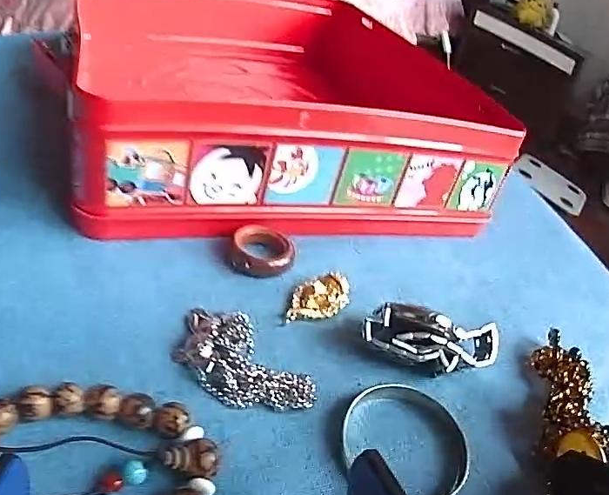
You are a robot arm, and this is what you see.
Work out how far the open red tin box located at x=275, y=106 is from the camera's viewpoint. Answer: around 20.2 centimeters
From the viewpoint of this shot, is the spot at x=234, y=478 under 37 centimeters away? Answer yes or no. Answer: yes
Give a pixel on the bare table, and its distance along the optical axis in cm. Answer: bare table not visible
